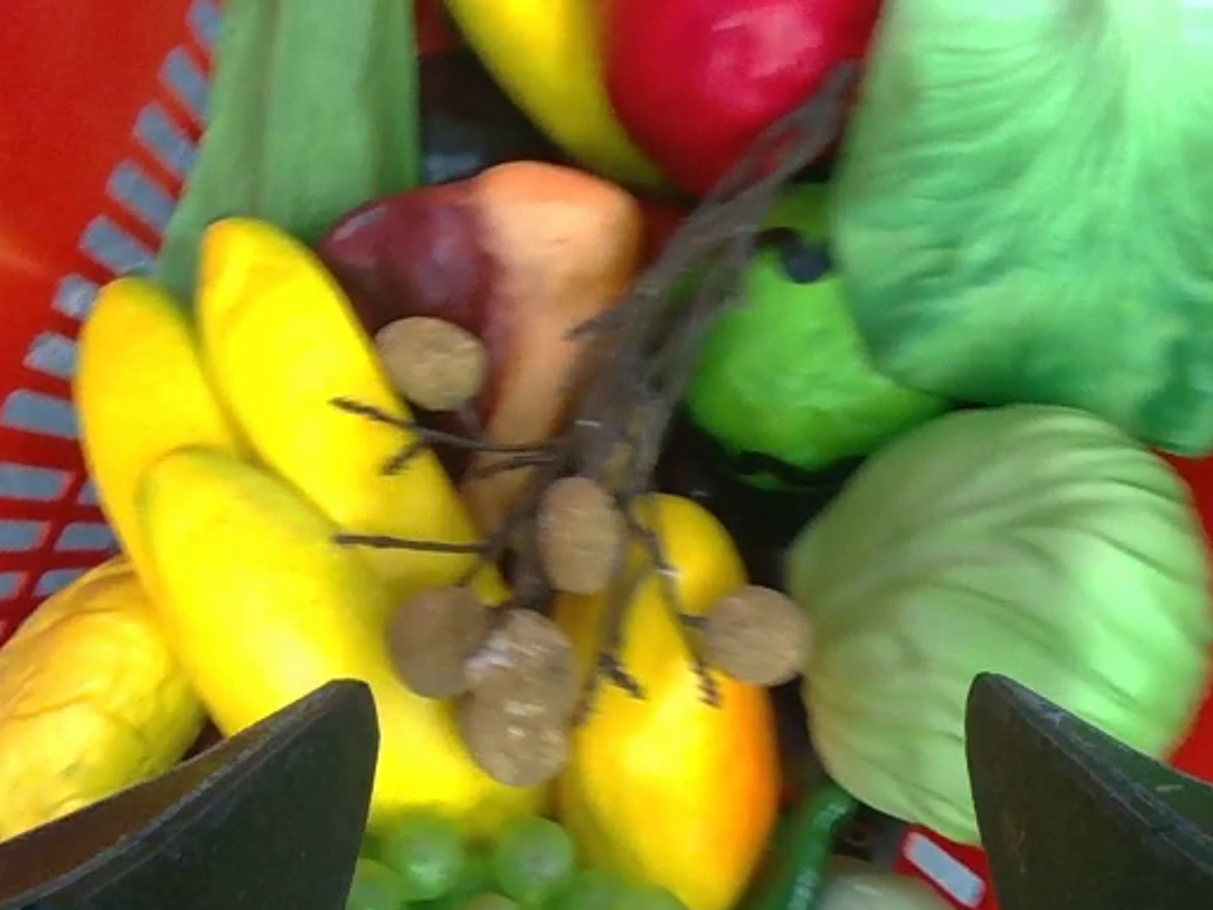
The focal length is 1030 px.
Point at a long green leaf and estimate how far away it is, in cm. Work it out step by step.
Position in the image: (313, 131)
Edges: (199, 151), (417, 151)
Size in pixels = 417 - 199 = 218 px
Actual size: about 5.4 cm
Distance = focal length * actual size / size in pixels = 1030 * 5.4 / 218 = 25.5 cm
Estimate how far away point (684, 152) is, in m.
0.249
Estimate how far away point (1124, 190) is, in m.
0.217
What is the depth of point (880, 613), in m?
0.209
